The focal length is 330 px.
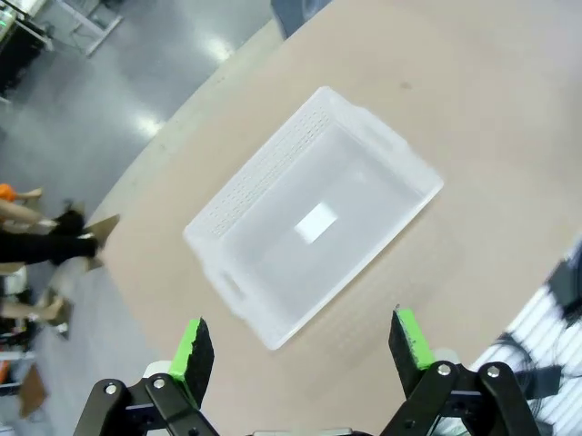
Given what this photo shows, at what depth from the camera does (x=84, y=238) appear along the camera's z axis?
1.664 m

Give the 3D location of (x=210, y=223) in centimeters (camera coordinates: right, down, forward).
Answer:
(-11.7, 0.2, 47.6)

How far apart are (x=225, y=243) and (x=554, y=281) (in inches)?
23.18

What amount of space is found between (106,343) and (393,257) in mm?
1830

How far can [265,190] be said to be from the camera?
507 millimetres

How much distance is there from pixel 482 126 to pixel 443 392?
1.505ft

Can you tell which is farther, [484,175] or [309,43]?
[309,43]

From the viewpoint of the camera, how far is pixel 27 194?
205.0cm

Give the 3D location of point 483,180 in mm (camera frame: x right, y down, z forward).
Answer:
(273, -60, 409)

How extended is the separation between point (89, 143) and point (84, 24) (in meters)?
1.220

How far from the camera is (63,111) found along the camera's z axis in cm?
226.1

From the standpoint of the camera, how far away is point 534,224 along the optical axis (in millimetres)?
374

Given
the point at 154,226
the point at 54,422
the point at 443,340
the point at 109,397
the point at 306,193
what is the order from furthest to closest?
the point at 54,422 > the point at 154,226 > the point at 306,193 > the point at 443,340 > the point at 109,397

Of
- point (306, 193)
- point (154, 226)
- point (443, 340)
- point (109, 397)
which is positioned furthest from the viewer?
point (154, 226)

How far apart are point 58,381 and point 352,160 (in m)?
2.463

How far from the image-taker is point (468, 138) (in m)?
0.424

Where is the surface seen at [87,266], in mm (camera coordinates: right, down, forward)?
(-1252, 272, 1762)

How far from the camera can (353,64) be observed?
501mm

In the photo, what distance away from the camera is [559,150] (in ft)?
1.219

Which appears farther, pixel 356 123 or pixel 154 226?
pixel 154 226

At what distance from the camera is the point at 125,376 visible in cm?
155.3

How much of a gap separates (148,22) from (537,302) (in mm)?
2855

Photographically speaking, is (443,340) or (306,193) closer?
(443,340)
